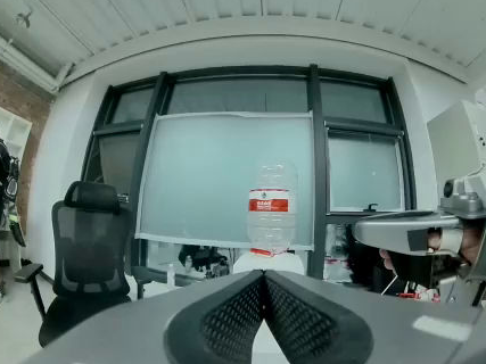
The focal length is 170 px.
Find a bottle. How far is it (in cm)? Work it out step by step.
Location: (272, 198)
Edges: (270, 255), (273, 165)
Span in pixels = √((273 − 270)² + (255 − 165)²) = 90 px
Actual span ≈ 39.4 cm
Depth = focal length × actual span / span in pixels = 170 × 39.4 / 90 = 74.4 cm
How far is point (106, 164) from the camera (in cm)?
153.7
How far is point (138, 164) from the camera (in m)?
1.417
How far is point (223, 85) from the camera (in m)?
1.654
